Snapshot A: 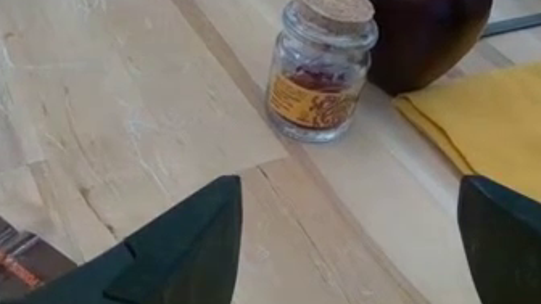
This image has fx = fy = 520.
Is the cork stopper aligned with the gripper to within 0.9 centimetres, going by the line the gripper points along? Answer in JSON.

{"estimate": false}

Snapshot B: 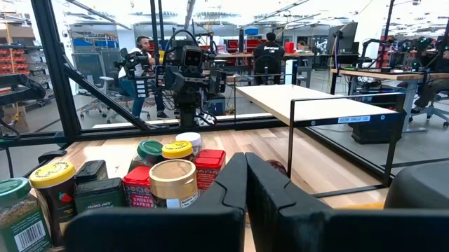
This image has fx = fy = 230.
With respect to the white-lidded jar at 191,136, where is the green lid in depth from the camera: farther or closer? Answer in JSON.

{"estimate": "closer"}

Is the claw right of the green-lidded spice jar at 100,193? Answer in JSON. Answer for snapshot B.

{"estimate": true}

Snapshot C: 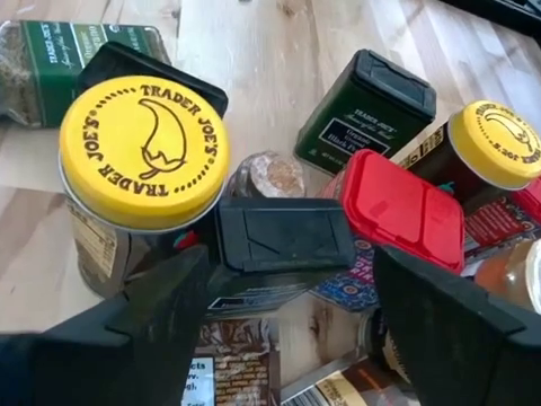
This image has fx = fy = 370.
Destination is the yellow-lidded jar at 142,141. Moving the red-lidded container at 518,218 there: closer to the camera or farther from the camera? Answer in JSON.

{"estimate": "closer"}

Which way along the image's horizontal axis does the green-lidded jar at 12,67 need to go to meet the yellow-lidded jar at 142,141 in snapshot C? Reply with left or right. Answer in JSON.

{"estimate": "right"}

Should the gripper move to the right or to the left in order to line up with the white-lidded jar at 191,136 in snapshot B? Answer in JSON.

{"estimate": "left"}

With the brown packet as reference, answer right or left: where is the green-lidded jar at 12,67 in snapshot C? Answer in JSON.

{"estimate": "left"}

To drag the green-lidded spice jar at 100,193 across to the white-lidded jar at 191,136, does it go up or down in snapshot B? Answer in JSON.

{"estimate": "up"}

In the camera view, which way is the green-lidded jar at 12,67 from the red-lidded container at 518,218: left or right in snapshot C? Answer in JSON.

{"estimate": "left"}

